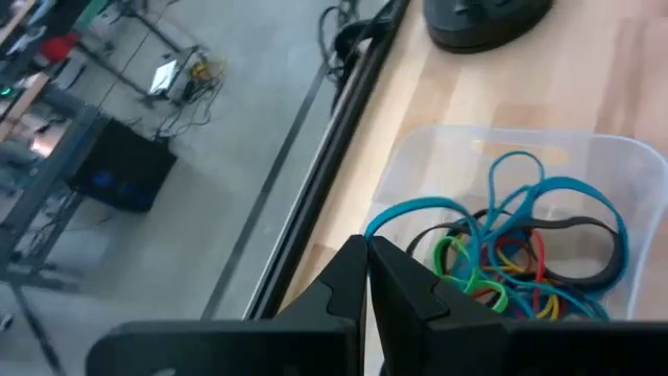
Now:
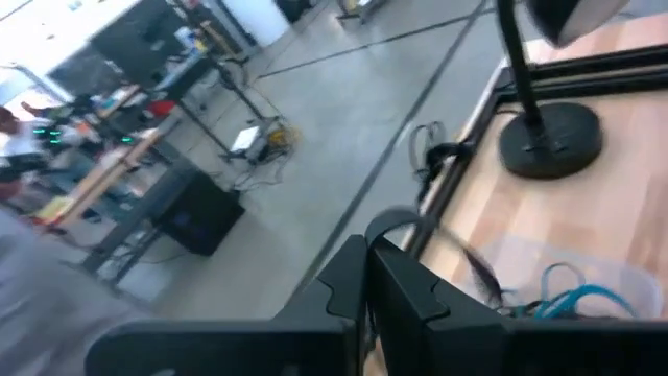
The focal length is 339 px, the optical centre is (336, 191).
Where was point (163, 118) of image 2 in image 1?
[62, 65]
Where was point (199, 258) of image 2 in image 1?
[135, 216]
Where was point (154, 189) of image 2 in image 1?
[61, 147]
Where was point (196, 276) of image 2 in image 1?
[136, 235]
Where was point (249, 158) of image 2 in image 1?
[172, 98]
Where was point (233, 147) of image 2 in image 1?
[151, 89]
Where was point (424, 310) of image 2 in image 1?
on the gripper
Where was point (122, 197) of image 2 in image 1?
[31, 163]
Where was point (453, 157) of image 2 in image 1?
[369, 40]
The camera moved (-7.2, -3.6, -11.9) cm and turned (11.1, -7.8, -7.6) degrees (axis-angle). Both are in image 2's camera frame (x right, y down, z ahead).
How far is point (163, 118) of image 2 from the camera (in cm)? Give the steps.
Same point in image 1: (62, 65)
Lens distortion: small
With the camera's turn undone = (62, 65) rotated by (-11.1, 7.8, 7.6) degrees = (155, 116)
Parallax in x = 155 - 163 = -8 px, too small to triangulate
Depth by eye: about 459.6 cm
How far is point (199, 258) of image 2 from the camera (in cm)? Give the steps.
Same point in image 1: (135, 216)
Lens distortion: small
With the camera's turn undone = (135, 216) rotated by (-11.1, 7.8, 7.6) degrees = (183, 257)
Parallax in x = 183 - 199 = -16 px
Pixels from centre = 183 - 336 = -153 px
Depth = (focal length * move right - pixels from centre * move ahead) / parallax = (339 * (-7.2) - (-153) * (-11.9)) / (-16) = (-2440.8 - 1820.7) / (-16) = -4261.5 / (-16) = 266.3 cm
